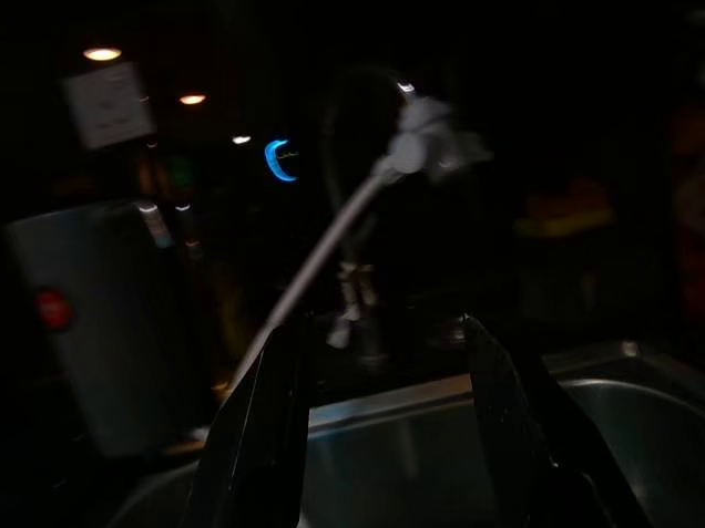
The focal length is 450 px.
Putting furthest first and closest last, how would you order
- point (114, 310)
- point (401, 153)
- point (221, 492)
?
point (114, 310) > point (401, 153) > point (221, 492)

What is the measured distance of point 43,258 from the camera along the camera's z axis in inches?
15.22

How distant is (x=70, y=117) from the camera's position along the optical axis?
50.9 centimetres

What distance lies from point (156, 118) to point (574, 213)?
47.0 cm

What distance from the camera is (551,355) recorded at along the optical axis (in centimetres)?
44.5

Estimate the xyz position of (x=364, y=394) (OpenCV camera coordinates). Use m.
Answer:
(0.012, 0.133, 0.453)

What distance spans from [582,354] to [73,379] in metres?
0.492

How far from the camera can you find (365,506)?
429 mm

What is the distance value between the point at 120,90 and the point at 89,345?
29.1 centimetres

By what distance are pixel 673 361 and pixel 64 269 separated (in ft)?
1.781

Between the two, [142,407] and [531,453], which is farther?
[142,407]

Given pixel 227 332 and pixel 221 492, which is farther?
pixel 227 332

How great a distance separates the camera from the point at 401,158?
1.026ft

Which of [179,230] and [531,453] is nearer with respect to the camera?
[531,453]

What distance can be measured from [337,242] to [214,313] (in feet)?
0.590

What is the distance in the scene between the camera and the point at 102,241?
1.276 feet

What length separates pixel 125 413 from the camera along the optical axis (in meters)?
0.416

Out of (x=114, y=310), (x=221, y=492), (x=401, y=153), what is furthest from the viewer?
(x=114, y=310)

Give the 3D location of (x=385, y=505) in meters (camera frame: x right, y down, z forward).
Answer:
(0.032, 0.233, 0.429)

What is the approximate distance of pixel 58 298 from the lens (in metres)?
0.390

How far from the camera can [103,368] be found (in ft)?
1.327

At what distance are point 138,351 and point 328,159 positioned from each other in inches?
10.23

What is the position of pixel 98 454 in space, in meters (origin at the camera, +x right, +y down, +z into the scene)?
(-0.254, 0.190, 0.443)
